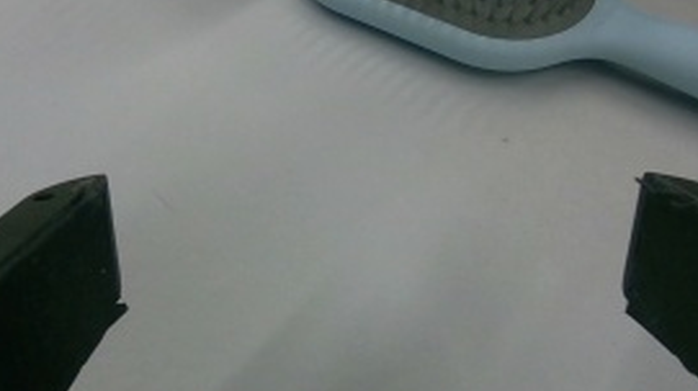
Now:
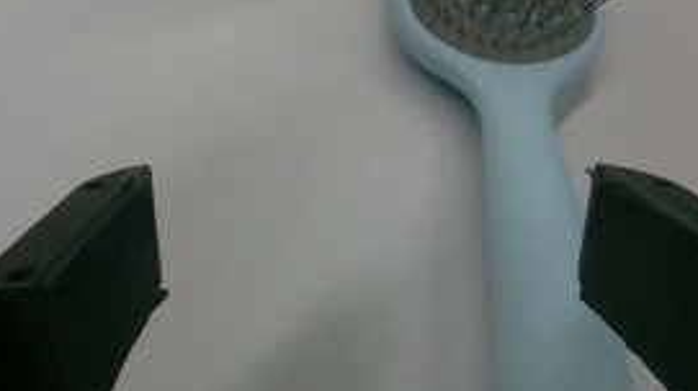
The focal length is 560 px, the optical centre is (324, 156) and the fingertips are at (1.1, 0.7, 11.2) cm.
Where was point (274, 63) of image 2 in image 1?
[230, 89]
